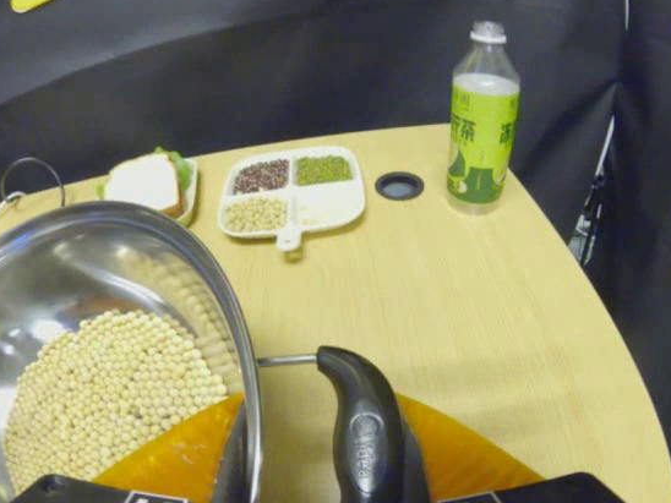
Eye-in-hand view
please estimate depth for the surface at (325,154)
(in mm) Return JSON.
Answer:
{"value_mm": 484}
Determine the additional camera distance of the surface at (374,78) over the surface at (513,444). (in mm) Return JSON.
Answer:
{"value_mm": 391}
Which one is less deep in the scene, the surface at (348,355) or the surface at (581,359)? Return JSON.
Answer:
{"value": "surface at (348,355)"}
The surface at (157,158) — depth in mm? Return JSON.
Answer:
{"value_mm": 483}
